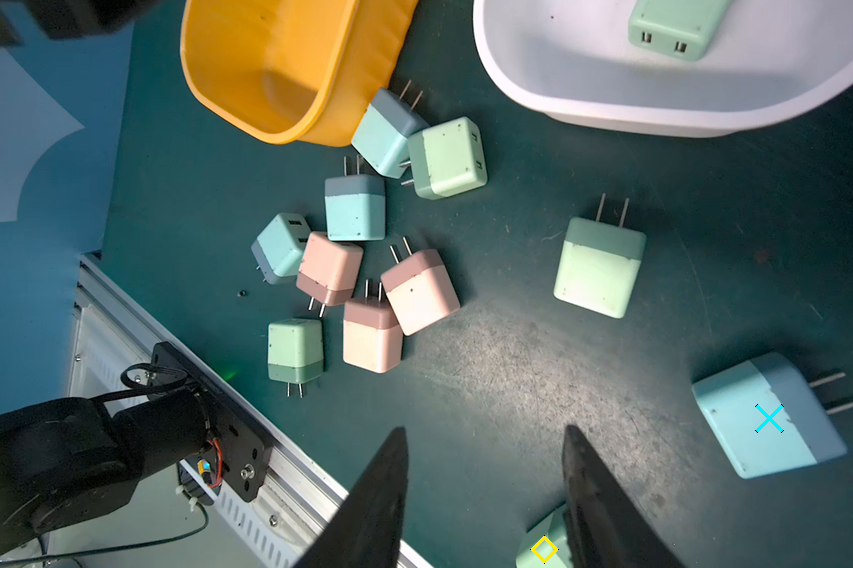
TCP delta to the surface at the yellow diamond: 3.5 centimetres right, 14.6 centimetres down and 4.9 centimetres forward
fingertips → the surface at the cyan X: 14.8 centimetres
